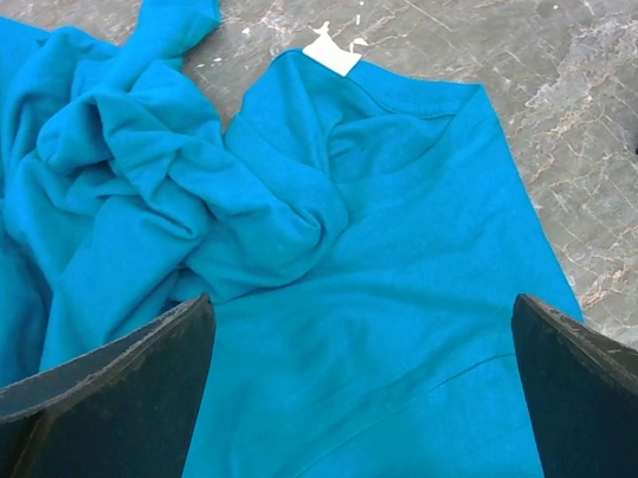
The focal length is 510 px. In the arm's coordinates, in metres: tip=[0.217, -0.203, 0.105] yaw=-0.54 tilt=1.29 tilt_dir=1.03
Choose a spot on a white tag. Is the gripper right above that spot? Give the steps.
White tag: pixel (332, 52)
Where the gripper would land: (368, 366)
Gap right in the image ≈ -0.018 m
Gap up in the image ≈ 0.161 m
Image right, in the arm's axes = (cos(yaw), sin(yaw)) = (cos(-0.54), sin(-0.54)) = (0.858, -0.514)
Image up, in the arm's axes = (-sin(yaw), cos(yaw)) = (0.514, 0.858)
Move = gap right * image right + gap up * image up = -0.018 * (0.858, -0.514) + 0.161 * (0.514, 0.858) = (0.067, 0.147) m
New position = tip + move = (0.217, -0.203) + (0.067, 0.147) = (0.284, -0.056) m
Distance to move = sqrt(0.067^2 + 0.147^2) = 0.162 m
Lined up (within 0.02 m)? 0.162 >= 0.02, so no
